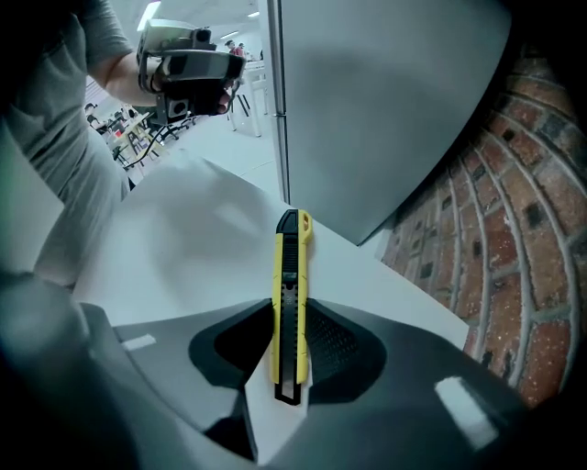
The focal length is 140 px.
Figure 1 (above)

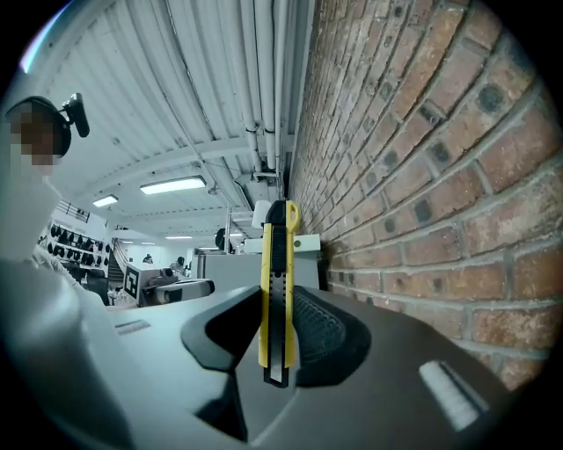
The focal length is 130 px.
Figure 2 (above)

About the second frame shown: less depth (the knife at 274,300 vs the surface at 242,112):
the knife at 274,300
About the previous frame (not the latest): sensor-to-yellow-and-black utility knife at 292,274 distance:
10.9 cm
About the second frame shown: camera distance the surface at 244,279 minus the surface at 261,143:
-89.2 cm
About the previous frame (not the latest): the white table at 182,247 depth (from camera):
13.1 cm
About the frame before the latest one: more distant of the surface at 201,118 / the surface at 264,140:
the surface at 201,118
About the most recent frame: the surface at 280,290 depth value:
10.3 cm
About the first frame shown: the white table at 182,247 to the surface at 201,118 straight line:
391.9 cm
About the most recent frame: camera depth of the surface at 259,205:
89.1 cm
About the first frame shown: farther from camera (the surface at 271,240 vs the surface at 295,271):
the surface at 271,240
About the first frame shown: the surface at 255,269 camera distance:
12.4 cm
